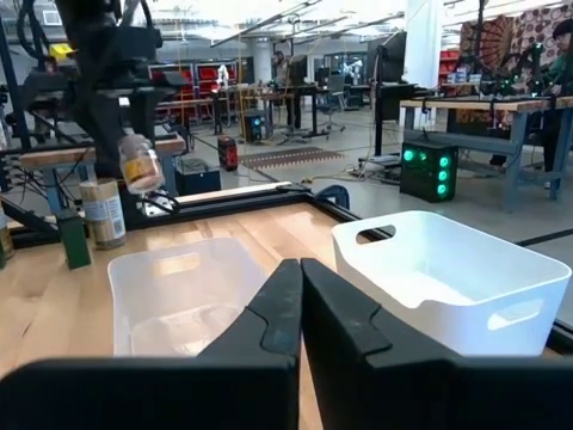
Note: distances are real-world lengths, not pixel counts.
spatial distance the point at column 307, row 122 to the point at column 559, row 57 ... 9.7 feet.
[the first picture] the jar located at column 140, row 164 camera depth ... 1.3 feet.
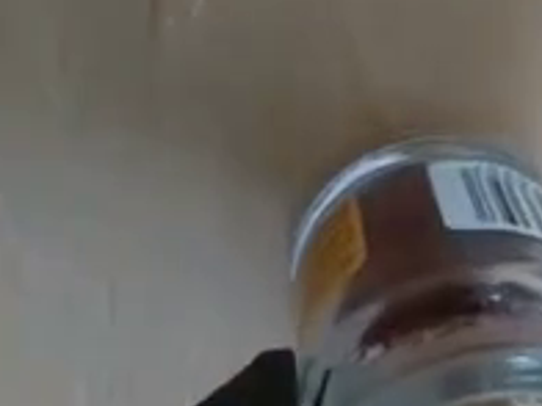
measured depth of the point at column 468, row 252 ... 0.3 feet.
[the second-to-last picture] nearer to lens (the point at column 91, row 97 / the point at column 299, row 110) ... The point at column 91, row 97.
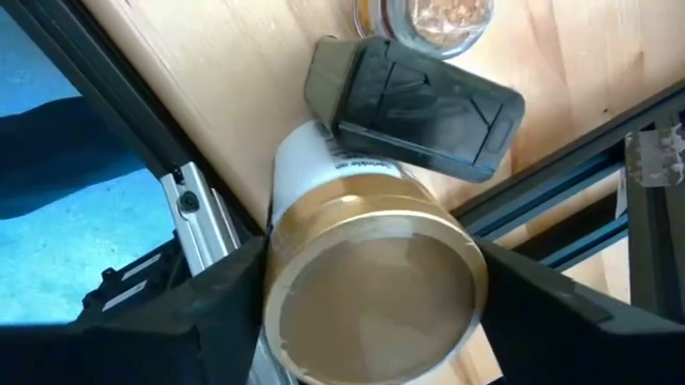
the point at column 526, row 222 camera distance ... 0.7 feet.
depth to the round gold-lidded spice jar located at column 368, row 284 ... 0.3 feet.
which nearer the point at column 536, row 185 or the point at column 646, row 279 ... The point at column 646, row 279.
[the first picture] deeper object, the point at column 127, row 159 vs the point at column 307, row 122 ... The point at column 307, row 122.
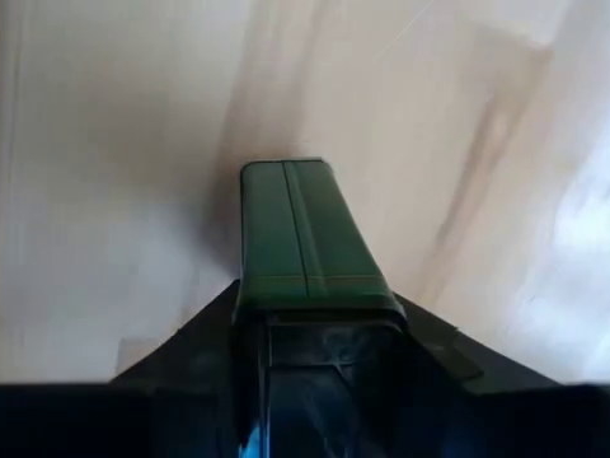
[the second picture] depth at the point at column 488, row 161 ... 0.4 feet.
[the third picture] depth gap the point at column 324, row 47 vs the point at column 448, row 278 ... 0.2 feet.
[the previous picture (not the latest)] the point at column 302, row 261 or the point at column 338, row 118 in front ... The point at column 302, row 261.
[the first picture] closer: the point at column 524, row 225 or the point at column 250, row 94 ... The point at column 524, row 225.
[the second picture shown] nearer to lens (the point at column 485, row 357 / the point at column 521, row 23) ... The point at column 485, row 357.
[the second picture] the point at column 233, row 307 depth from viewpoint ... 0.5 feet.
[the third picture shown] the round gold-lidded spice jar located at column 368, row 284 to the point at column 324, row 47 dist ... 0.3 feet.
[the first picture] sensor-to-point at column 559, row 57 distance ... 10.7 feet.
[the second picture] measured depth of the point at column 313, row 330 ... 0.3 feet.
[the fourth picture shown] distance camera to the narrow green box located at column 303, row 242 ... 0.3 feet.
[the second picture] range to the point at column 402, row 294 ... 0.3 feet.
